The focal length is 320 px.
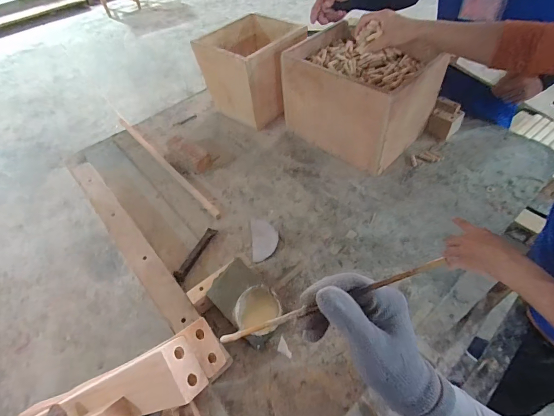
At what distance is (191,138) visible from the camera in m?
1.015

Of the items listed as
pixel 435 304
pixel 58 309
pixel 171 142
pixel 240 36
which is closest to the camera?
pixel 435 304

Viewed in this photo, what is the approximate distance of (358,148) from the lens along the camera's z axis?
2.740ft

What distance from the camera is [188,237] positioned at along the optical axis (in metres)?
0.761

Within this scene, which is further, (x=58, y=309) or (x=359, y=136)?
(x=58, y=309)

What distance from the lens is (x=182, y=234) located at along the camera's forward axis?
76.7 cm

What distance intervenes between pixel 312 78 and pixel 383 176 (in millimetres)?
310

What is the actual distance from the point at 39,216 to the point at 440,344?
2.269 meters

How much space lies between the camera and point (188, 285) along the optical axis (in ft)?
2.217

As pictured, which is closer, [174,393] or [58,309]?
[174,393]

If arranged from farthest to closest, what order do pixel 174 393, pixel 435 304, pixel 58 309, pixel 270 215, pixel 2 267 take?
1. pixel 2 267
2. pixel 58 309
3. pixel 270 215
4. pixel 435 304
5. pixel 174 393

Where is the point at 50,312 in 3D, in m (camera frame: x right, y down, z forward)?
(-1.096, 0.504, 1.554)

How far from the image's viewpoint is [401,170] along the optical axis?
85.4cm

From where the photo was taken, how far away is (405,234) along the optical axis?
72.1 cm

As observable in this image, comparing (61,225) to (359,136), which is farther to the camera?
(61,225)

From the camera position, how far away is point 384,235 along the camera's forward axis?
2.374ft

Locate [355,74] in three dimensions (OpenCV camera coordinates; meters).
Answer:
(0.208, -0.353, 0.847)

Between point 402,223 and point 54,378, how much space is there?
1569mm

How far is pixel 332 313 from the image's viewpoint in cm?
23.6

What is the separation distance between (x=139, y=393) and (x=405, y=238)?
0.604 m

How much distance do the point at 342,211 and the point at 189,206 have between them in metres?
0.388

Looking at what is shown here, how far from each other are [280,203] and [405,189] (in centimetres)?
31.7

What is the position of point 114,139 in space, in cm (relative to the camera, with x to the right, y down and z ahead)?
(-53.1, -22.4, 104.8)
